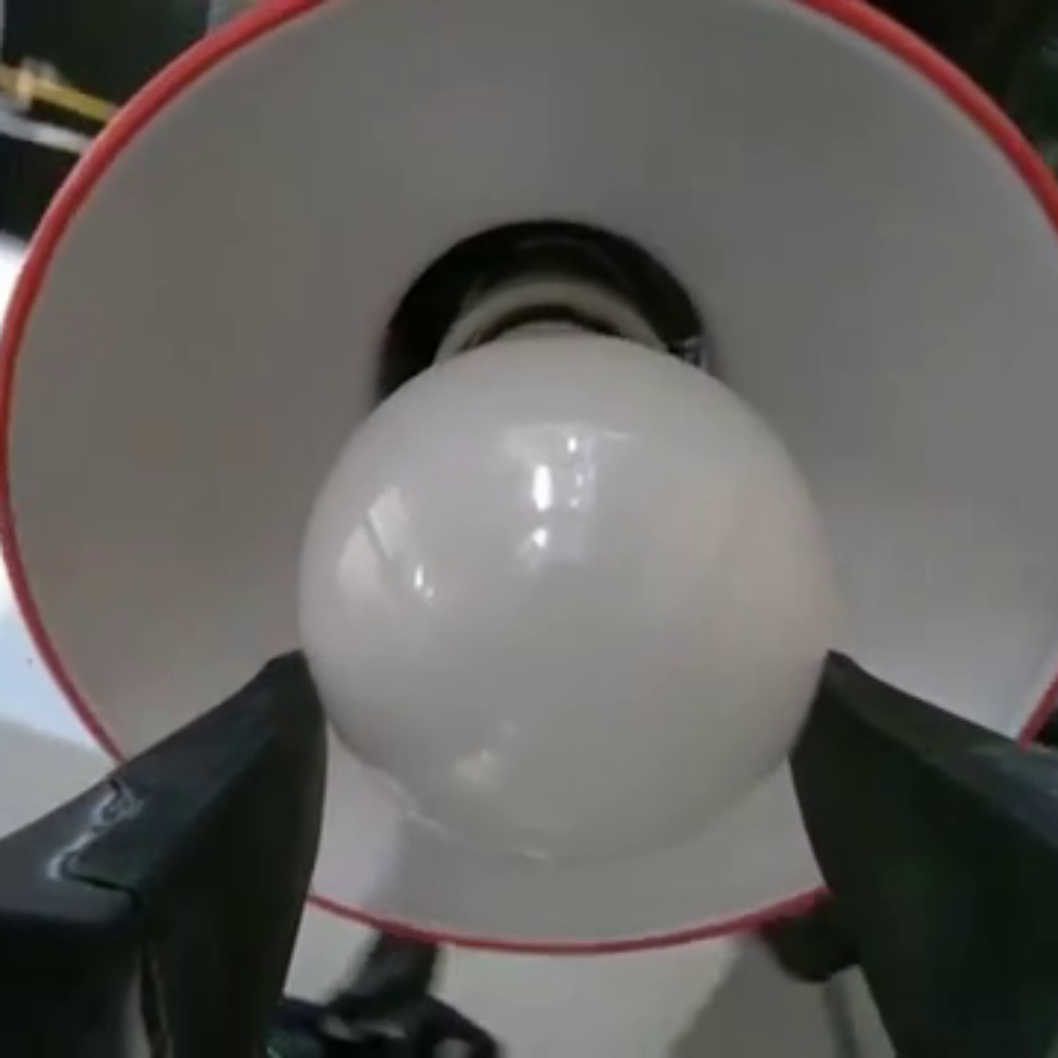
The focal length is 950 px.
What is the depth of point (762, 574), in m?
0.093
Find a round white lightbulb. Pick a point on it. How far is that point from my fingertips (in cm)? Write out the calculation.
Where the fingertips would meet: at (566, 692), depth ≈ 10.9 cm
Round white lightbulb: at (559, 648), depth ≈ 9.1 cm
Ahead = object depth − fingertip depth = 9.1 − 10.9 = -1.8 cm
Right of the fingertips ≈ -0.2 cm
Down from the fingertips ≈ -0.7 cm
Total distance = √(ahead² + right² + down²) = √((-1.8)² + (-0.2)² + (-0.7)²) = 1.9 cm
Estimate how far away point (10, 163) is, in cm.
293.3
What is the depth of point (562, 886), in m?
0.139
